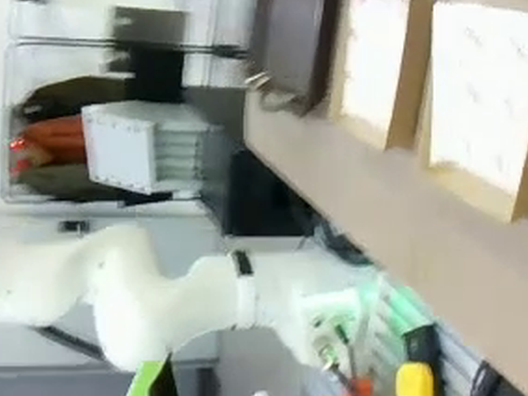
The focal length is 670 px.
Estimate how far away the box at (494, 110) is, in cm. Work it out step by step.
Actual span ≈ 14.8 cm
Edge pixels: (483, 210), (506, 9)
Apparent span = sqrt((506 - 483)^2 + (210 - 9)^2) = 202 px
Distance from the camera = focal length * actual span / apparent span = 670 * 14.8 / 202 = 49.1 cm
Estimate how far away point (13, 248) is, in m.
0.801
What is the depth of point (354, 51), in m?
0.693
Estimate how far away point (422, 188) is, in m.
0.601
